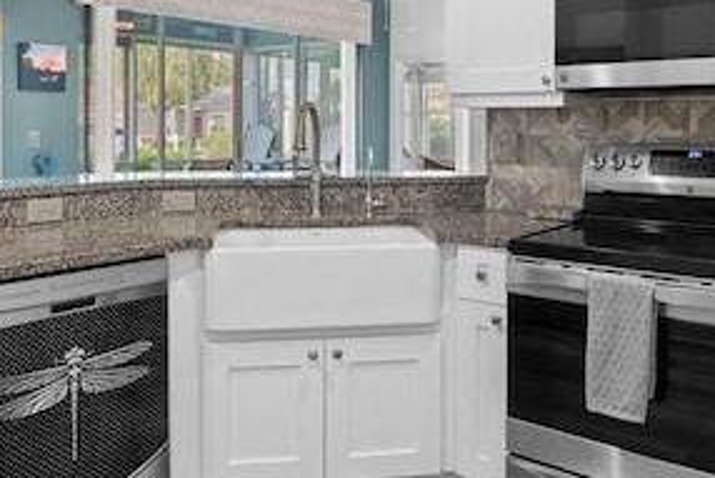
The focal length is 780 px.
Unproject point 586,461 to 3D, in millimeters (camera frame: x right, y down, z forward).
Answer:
(641, 605, 2255)

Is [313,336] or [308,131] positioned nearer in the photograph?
[313,336]

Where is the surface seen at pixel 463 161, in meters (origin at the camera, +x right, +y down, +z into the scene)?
(0.44, -0.33, 3.16)

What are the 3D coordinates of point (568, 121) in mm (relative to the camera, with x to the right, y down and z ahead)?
(798, -448, 2870)

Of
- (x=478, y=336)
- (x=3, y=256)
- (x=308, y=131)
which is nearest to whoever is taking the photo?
(x=3, y=256)

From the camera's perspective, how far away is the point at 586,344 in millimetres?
2182

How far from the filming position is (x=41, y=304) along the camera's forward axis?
6.65 feet

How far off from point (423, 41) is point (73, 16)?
4.20 metres

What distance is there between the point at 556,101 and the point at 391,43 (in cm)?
670

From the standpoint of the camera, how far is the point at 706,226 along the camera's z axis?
2441 millimetres

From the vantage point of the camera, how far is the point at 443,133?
935 centimetres

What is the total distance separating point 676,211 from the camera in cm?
251

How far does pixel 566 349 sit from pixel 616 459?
308 mm

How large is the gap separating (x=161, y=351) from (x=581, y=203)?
1.53 metres

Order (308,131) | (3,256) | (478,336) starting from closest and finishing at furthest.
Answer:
(3,256) < (478,336) < (308,131)

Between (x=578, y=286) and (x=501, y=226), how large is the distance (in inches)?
20.5

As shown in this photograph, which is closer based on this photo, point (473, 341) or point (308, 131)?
point (473, 341)

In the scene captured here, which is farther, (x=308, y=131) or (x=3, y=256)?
(x=308, y=131)

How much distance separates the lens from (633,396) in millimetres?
2075

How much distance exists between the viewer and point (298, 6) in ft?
25.1

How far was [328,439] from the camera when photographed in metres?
2.57

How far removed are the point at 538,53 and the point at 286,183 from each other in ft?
3.51

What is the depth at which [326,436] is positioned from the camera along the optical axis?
2.57 metres
